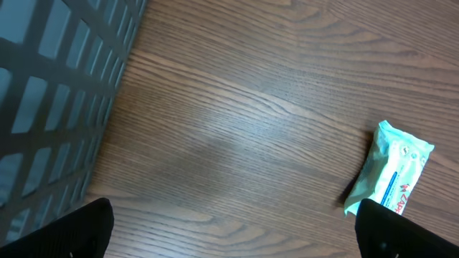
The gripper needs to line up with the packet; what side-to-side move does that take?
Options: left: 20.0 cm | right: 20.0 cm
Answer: right: 20.0 cm
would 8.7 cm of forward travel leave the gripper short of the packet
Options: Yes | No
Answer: Yes
